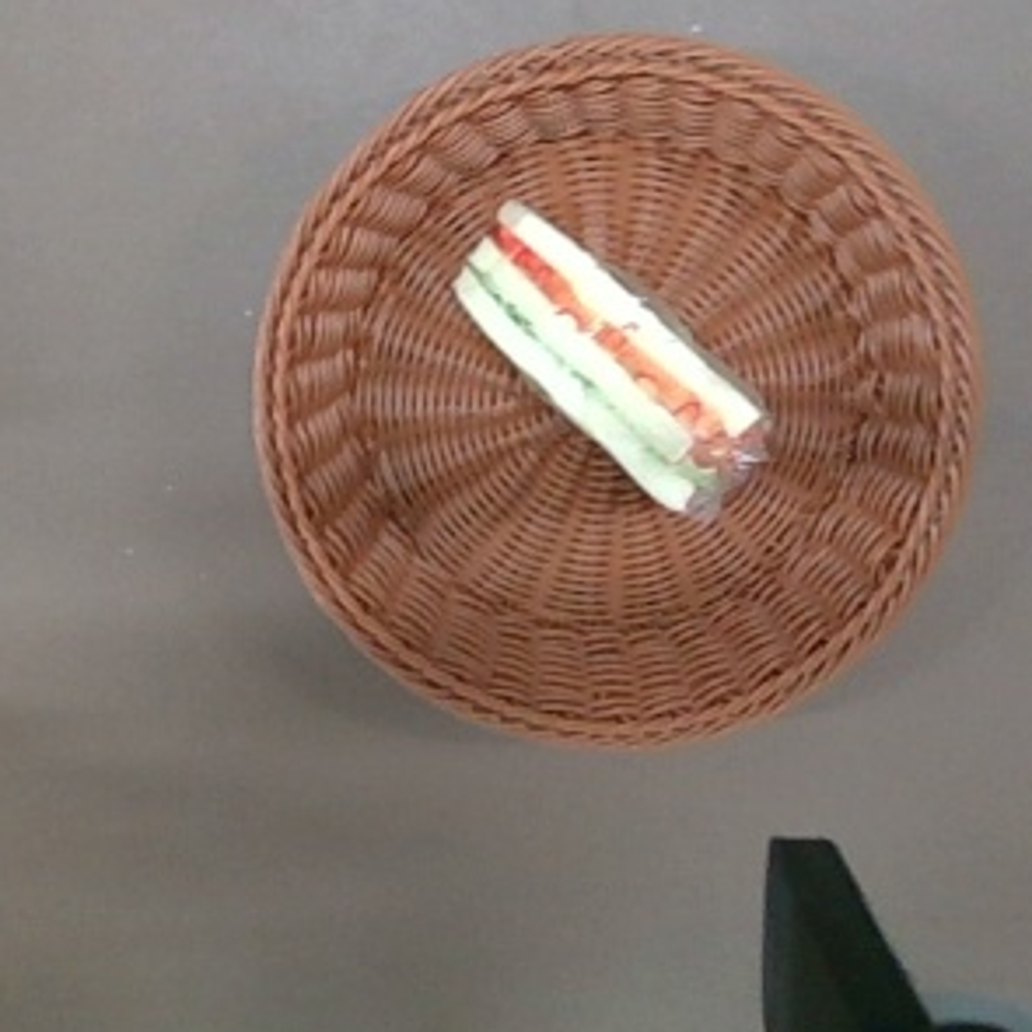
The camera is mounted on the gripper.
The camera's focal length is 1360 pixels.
Two boxes are each made to snugly fit one item, the sandwich or the round reddish-brown basket at [397, 550]. Which box is made for the round reddish-brown basket at [397, 550], the smaller box or the bigger box?
=> The bigger box
Which would hide a smaller part of the camera image when carried close to the lens, the round reddish-brown basket at [397, 550] or the sandwich?
=> The sandwich
